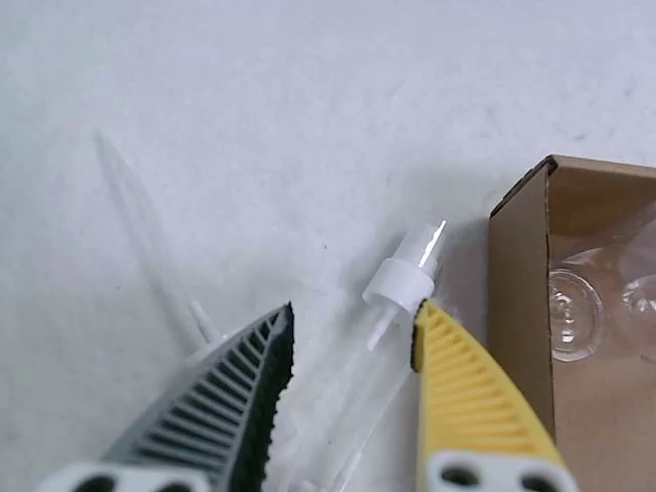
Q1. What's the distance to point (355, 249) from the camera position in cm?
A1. 20.0cm.

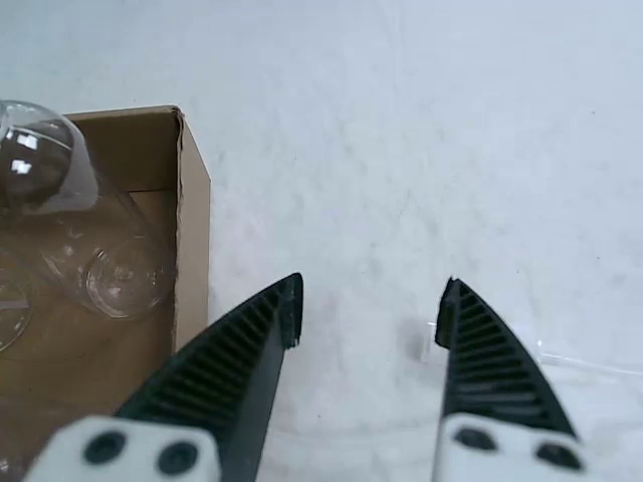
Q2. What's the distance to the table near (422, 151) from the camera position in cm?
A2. 24.2cm.

